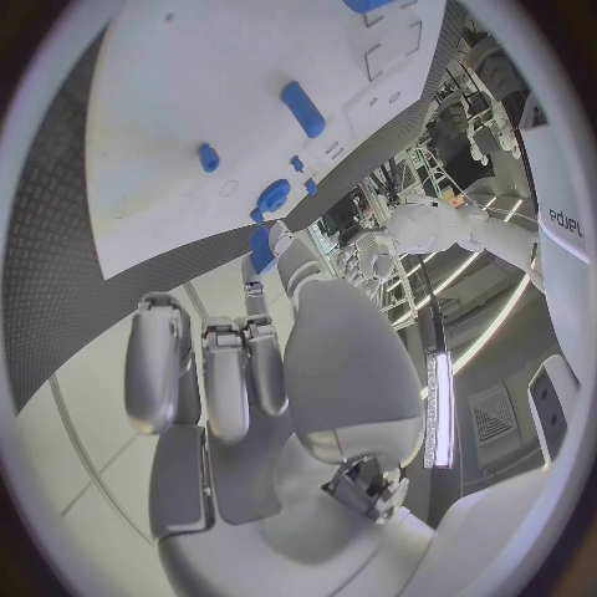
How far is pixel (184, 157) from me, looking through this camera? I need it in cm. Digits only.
9.3
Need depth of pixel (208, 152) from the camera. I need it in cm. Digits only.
9.2
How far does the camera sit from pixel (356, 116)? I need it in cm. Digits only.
17.5
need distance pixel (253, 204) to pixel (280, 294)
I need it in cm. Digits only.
106.4
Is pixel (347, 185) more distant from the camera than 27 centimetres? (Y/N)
Y.
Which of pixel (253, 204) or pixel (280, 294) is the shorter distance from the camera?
pixel (253, 204)
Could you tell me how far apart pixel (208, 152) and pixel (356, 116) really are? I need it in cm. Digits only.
21.1
